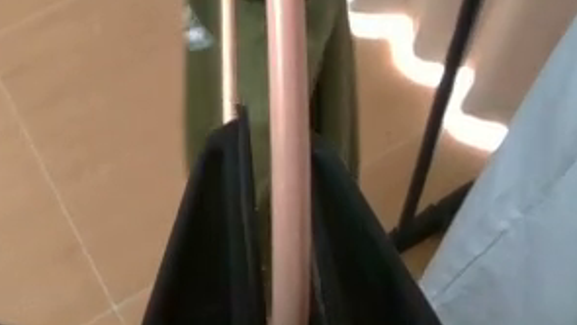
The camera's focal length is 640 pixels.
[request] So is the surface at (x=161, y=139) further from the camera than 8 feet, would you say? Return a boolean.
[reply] False
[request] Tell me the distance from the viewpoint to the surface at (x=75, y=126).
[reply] Around 4.5 feet.
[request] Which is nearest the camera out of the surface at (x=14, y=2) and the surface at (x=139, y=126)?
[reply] The surface at (x=139, y=126).
